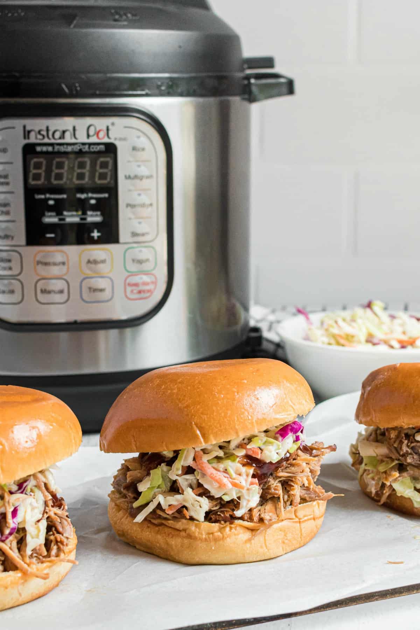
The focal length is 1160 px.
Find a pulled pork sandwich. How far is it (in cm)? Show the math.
Location: (215, 462)
Endpoints: (102, 449), (317, 470)
Size in pixels = sqrt((317 - 102)^2 + (470 - 449)^2) = 216 px
True size ≈ 11.4 cm
Distance from the camera = focal length * true size / size in pixels = 1160 * 11.4 / 216 = 61.2 cm
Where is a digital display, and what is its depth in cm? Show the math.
Location: (70, 170)
Endpoints: (26, 171), (114, 169)
Size in pixels = sqrt((114 - 26)^2 + (171 - 169)^2) = 88 px
True size ≈ 5.4 cm
Distance from the camera = focal length * true size / size in pixels = 1160 * 5.4 / 88 = 71.2 cm
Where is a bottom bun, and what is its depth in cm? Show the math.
Location: (219, 536)
Endpoints: (119, 536), (317, 530)
Size in pixels = sqrt((317 - 119)^2 + (536 - 530)^2) = 198 px
True size ≈ 10.4 cm
Distance from the camera = focal length * true size / size in pixels = 1160 * 10.4 / 198 = 60.9 cm
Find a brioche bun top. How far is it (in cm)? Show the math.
Location: (204, 404)
Endpoints: (104, 425), (308, 385)
Size in pixels = sqrt((308 - 104)^2 + (425 - 385)^2) = 208 px
True size ≈ 10.9 cm
Distance from the camera = focal length * true size / size in pixels = 1160 * 10.9 / 208 = 60.8 cm
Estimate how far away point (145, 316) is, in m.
0.744
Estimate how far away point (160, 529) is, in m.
0.612
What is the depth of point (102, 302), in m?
0.732
